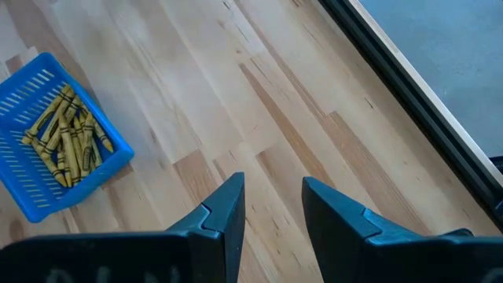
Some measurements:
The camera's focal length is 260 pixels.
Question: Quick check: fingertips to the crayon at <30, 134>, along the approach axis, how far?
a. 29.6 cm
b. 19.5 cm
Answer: b.

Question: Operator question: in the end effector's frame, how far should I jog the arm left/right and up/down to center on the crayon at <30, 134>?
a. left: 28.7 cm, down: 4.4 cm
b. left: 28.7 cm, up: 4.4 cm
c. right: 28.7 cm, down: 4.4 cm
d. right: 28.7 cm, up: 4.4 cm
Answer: a.

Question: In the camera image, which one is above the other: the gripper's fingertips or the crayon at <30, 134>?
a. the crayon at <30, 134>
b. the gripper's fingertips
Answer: a.

